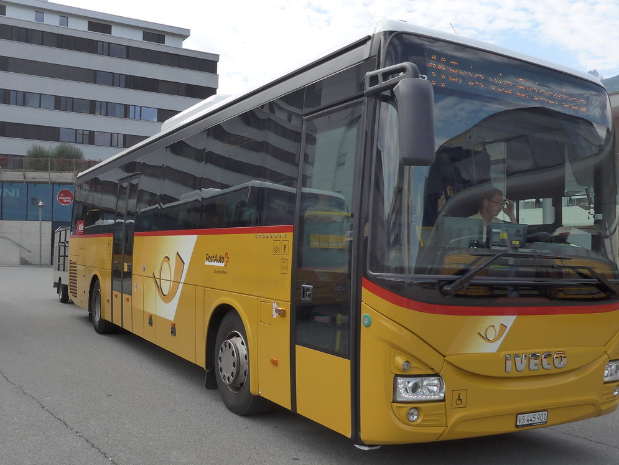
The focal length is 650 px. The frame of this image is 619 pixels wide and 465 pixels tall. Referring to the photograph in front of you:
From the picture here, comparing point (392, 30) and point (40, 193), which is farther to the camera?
point (40, 193)

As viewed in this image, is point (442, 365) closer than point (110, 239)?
Yes

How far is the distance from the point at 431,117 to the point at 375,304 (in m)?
1.24

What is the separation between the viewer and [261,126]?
6.08 metres

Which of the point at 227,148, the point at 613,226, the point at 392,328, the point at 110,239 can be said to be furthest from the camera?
the point at 110,239

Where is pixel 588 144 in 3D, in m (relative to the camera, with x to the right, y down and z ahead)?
(2.18, -0.69, 5.10)

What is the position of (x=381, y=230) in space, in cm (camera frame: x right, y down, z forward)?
(47, -2, 426)

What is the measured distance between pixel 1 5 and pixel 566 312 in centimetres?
6176

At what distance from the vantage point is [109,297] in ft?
35.6

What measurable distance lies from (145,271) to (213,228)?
99.6 inches

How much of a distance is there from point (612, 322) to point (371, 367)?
6.71 feet

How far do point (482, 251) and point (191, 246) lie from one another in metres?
3.97

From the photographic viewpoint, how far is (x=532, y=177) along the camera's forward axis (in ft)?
15.6

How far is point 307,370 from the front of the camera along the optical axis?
4.95m

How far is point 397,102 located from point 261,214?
204 cm

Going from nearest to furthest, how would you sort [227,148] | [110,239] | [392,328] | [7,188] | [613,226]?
[392,328], [613,226], [227,148], [110,239], [7,188]

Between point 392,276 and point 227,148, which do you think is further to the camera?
point 227,148

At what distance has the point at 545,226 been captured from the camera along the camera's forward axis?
4.70 meters

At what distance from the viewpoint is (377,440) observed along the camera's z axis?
4.23 m

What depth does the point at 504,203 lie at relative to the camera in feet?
14.9

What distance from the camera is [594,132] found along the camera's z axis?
16.9 ft

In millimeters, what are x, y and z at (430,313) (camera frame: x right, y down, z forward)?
(766, 514, 4123)

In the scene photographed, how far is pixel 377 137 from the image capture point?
172 inches
